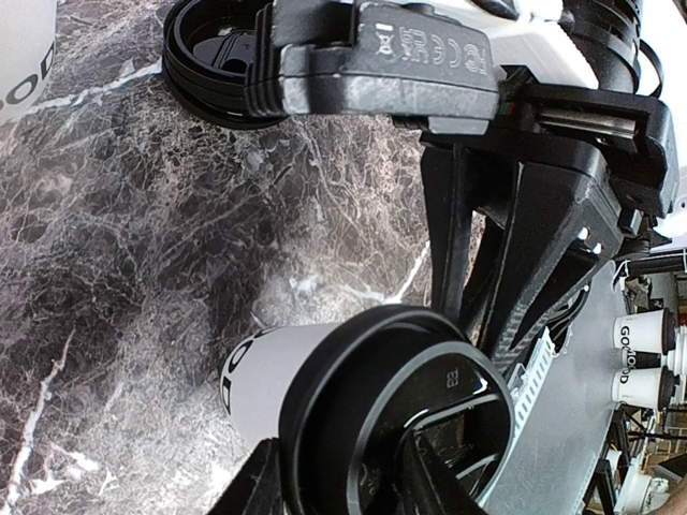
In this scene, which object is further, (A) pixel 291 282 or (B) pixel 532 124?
(A) pixel 291 282

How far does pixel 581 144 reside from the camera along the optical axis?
8.1 centimetres

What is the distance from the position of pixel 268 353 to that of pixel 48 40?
176 millimetres

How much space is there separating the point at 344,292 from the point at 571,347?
38.5cm

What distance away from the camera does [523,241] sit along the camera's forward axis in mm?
99

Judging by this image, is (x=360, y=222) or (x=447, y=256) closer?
(x=447, y=256)

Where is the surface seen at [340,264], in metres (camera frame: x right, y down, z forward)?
(0.004, 0.004, 0.234)

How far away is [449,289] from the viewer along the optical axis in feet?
0.429

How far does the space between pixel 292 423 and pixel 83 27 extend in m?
0.235

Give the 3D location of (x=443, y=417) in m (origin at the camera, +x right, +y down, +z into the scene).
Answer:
(0.031, 0.045, 0.095)

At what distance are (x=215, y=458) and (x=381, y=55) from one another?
0.202 meters

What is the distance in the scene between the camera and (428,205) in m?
0.133

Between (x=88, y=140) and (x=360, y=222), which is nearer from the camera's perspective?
(x=88, y=140)

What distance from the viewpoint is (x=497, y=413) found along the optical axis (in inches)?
4.15

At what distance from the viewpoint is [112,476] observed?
14.3 cm

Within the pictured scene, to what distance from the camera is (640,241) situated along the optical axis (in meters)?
0.299

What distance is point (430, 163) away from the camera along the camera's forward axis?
0.128m
